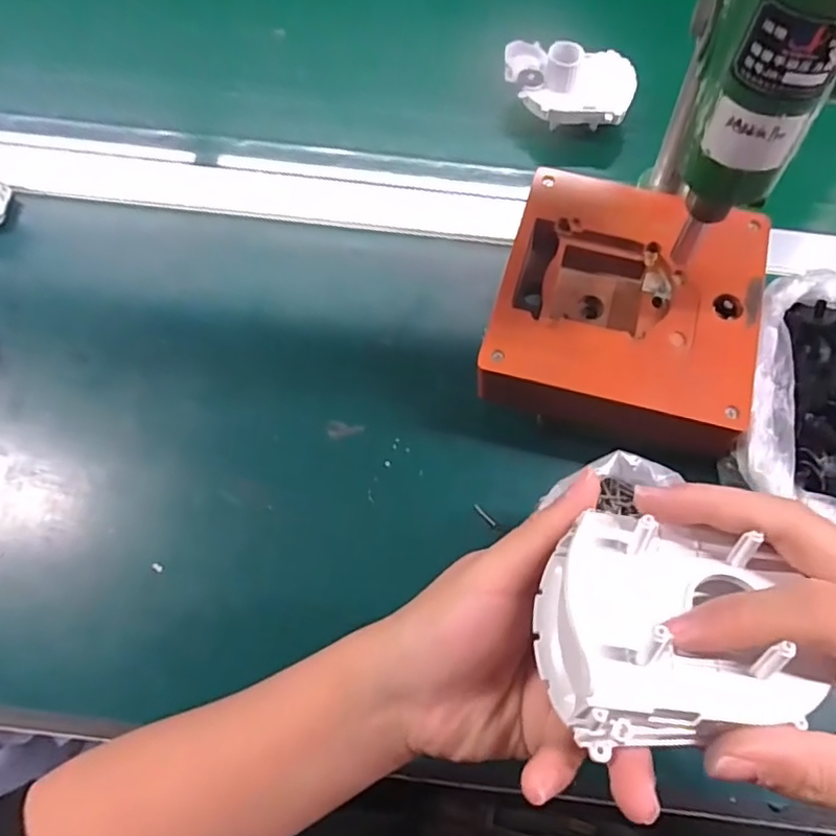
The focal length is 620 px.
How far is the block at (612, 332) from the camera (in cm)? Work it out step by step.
Opposite edges: (499, 286), (758, 342)
Actual span ≈ 16.9 cm
Apparent span = √((758 − 499)² + (342 − 286)²) = 265 px
Depth = focal length × actual span ÷ apparent span = 620 × 16.9 ÷ 265 = 39.5 cm
